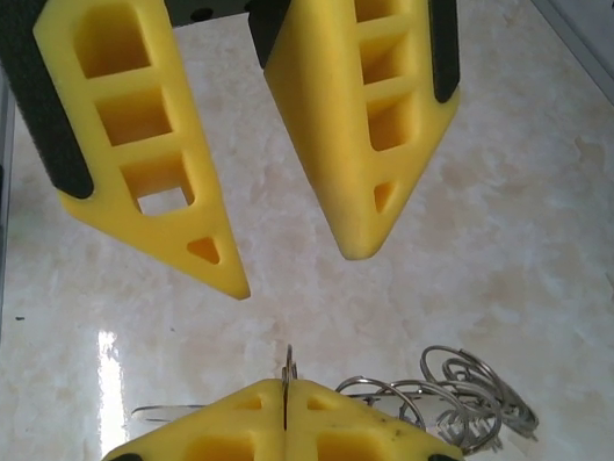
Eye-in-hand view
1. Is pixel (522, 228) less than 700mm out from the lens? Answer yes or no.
yes
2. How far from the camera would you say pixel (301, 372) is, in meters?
0.413m
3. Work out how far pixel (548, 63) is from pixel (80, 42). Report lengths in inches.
24.4in
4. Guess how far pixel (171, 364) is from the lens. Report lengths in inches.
16.6in
